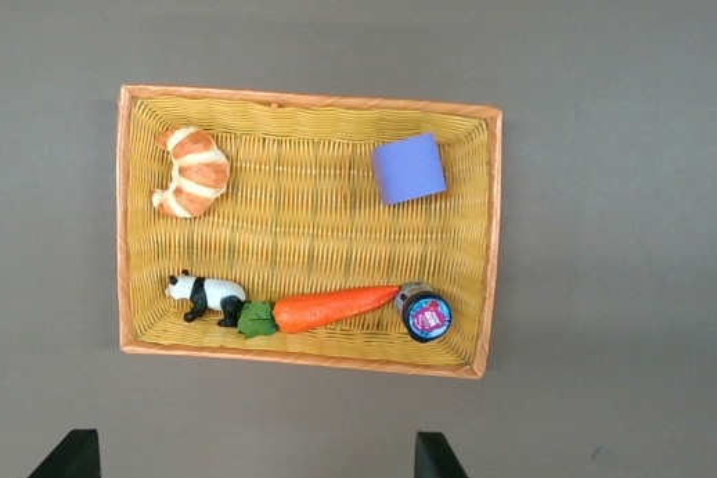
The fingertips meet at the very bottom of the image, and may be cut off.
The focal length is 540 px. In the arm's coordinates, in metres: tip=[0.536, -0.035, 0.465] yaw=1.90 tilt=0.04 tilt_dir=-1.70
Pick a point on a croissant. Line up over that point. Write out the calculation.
Croissant: at (201, 168)
Spot straight below the gripper: (298, 287)
Error right in the image ≈ -0.098 m
Error up in the image ≈ 0.133 m
Image right, in the arm's axes = (cos(yaw), sin(yaw)) = (cos(1.90), sin(1.90)) = (-0.323, 0.946)
Image up, in the arm's axes = (-sin(yaw), cos(yaw)) = (-0.946, -0.323)
Move = error right · image right + error up · image up = -0.098 · (-0.323, 0.946) + 0.133 · (-0.946, -0.323) = (-0.094, -0.136) m
Target = tip + move = (0.536, -0.035) + (-0.094, -0.136) = (0.442, -0.171) m
Length of the move = √((-0.094)² + (-0.136)²) = 0.165 m
Lined up already (within 0.02 m)? 0.165 ≥ 0.02, so no
